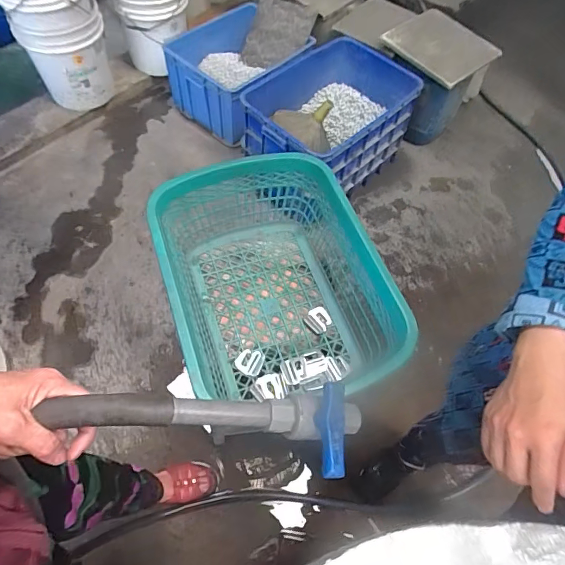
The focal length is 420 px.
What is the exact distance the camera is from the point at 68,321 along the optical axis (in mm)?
1438

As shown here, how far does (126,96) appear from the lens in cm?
189.6

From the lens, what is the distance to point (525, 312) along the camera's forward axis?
426mm

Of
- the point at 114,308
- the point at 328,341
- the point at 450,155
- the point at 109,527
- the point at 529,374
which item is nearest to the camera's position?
the point at 529,374

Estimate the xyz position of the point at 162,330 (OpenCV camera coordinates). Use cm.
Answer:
(-41.3, 16.5, 144.1)

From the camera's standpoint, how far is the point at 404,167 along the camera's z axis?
190.8 cm

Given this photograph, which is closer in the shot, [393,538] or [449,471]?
[393,538]

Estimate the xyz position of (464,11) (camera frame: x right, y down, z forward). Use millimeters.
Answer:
(966, -1438, 2224)

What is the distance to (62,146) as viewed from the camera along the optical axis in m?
1.79

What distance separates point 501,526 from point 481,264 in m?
1.40

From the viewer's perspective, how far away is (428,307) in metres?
1.60

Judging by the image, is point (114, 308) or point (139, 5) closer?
point (114, 308)

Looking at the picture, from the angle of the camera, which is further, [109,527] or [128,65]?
[128,65]

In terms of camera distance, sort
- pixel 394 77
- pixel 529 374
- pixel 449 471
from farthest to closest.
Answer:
pixel 394 77 > pixel 449 471 > pixel 529 374

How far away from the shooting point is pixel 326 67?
5.465 feet

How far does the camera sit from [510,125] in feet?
6.38

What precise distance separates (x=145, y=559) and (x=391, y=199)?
1538 mm

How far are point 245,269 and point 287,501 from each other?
0.76m

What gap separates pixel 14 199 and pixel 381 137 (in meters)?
1.43

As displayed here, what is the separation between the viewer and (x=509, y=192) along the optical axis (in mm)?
1780

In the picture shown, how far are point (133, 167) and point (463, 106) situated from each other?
1560 mm

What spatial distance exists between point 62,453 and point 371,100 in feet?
5.86

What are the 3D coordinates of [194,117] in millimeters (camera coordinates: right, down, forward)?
(-394, -740, 1883)
